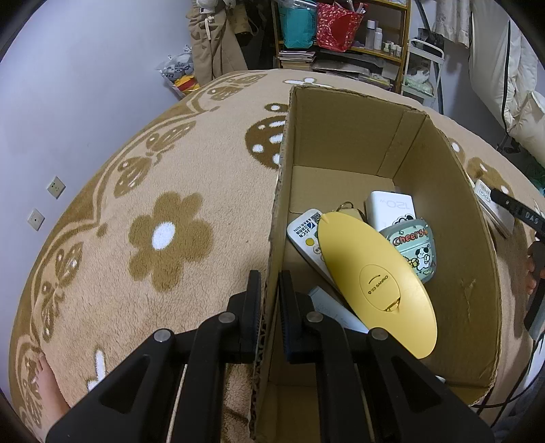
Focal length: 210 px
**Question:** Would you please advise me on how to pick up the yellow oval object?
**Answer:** Please grip it gently by its edge and lift it slowly, so that the items around it aren't disturbed.

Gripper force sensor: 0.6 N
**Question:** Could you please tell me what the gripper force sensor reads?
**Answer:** It reads 0.6 N.

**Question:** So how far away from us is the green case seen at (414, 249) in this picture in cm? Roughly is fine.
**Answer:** about 14cm

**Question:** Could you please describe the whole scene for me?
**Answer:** An open cardboard box holding a handful of items, including a yellow oval object and a rounded green case, sits on a tan surface with a brown flower pattern. Dark gripper fingers reach in from the bottom of the view. In the background there are shelves with bags and papers, some hanging cloth, and a pale wall with outlets on the left.

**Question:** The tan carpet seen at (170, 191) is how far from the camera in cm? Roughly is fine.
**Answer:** about 25cm

